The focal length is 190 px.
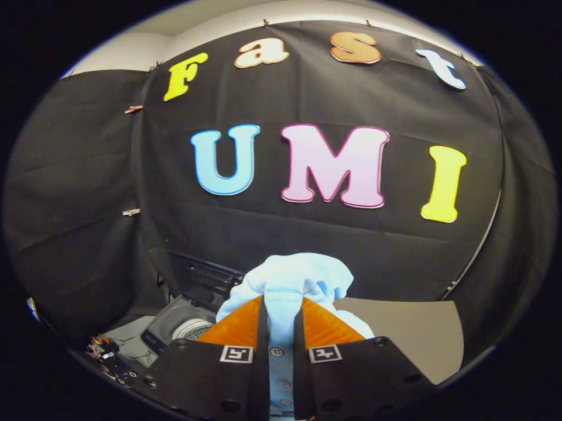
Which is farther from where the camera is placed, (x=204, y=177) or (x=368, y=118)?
(x=204, y=177)

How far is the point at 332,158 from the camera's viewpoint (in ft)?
1.965

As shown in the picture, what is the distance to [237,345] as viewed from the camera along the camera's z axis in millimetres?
69

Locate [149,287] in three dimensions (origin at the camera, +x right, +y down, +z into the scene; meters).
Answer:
(-0.963, 0.633, 1.044)

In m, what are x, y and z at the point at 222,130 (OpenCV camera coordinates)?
(-0.238, -0.374, 0.692)

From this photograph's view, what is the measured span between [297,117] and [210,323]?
876mm

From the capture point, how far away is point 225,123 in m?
0.678

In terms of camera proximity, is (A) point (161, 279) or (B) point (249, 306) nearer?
(B) point (249, 306)

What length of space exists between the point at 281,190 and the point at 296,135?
0.772 ft

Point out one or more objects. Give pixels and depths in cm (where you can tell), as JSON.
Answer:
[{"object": "light blue shirt", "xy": [293, 278], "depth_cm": 13.8}, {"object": "washing machine", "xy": [178, 327], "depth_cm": 48.8}, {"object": "bench", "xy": [413, 334]}]

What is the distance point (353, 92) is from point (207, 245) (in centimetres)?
97.8

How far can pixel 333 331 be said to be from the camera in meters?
0.081

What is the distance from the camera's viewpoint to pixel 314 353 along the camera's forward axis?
0.058 metres

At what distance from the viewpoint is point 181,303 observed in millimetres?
532

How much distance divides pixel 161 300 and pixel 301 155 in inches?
59.57

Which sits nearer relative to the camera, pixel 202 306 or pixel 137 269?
pixel 202 306

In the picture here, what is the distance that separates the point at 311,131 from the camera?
59.4 centimetres

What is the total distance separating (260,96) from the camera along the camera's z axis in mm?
603
